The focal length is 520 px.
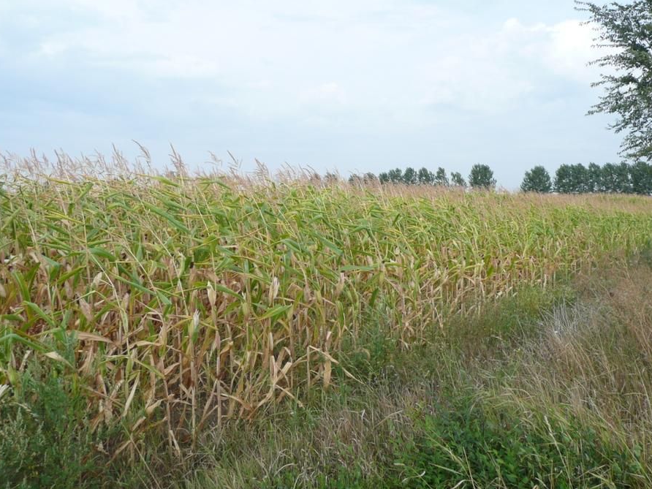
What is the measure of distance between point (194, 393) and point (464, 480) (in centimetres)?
161

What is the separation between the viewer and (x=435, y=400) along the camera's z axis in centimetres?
307

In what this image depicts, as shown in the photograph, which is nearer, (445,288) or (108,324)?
(108,324)

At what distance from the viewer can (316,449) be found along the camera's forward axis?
2655 millimetres

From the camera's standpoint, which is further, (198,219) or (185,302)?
(198,219)

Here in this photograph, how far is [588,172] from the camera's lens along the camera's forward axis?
38.0m

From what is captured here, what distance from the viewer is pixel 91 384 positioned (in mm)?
2902

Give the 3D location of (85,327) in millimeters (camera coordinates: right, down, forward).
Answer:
(-1315, 452, 2896)

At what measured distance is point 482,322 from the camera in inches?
182

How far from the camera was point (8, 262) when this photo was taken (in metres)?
3.23

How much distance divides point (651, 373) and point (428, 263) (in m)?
2.49

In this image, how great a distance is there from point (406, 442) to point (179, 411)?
152 cm

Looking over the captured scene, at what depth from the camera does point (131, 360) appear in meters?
2.72

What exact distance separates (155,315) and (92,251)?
0.64 meters

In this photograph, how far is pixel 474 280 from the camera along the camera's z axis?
5.57 metres

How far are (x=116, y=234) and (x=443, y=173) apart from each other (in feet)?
23.6

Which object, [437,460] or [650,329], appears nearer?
[437,460]

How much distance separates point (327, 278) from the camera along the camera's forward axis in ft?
13.2

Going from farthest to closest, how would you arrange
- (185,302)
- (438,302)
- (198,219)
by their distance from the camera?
1. (438,302)
2. (198,219)
3. (185,302)

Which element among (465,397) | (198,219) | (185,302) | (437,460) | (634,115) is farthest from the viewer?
(634,115)

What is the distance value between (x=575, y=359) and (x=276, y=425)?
1.89 meters

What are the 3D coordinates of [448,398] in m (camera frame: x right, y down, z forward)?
(0.70, 0.87, 2.94)

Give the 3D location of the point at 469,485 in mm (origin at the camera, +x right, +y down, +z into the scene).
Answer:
(628, 1054, 2263)
